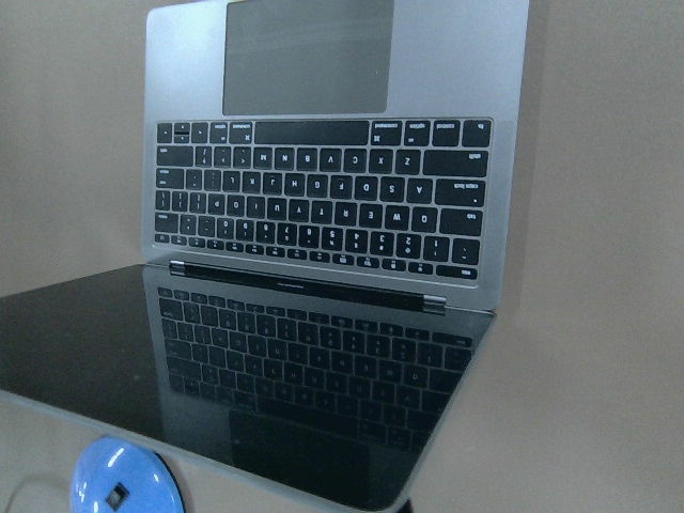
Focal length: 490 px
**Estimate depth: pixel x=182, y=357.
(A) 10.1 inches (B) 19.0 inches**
(A) 10.1 inches

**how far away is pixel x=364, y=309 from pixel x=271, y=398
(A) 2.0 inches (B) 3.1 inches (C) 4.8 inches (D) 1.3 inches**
(C) 4.8 inches

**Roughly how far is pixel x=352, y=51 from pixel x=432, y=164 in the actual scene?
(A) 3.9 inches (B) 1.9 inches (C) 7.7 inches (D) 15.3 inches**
(A) 3.9 inches

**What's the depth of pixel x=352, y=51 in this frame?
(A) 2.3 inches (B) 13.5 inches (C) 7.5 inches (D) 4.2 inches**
(B) 13.5 inches

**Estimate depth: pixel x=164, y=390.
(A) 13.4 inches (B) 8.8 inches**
(B) 8.8 inches

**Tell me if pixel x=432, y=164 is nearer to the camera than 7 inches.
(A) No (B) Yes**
(A) No

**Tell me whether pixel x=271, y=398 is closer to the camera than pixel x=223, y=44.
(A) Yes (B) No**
(A) Yes

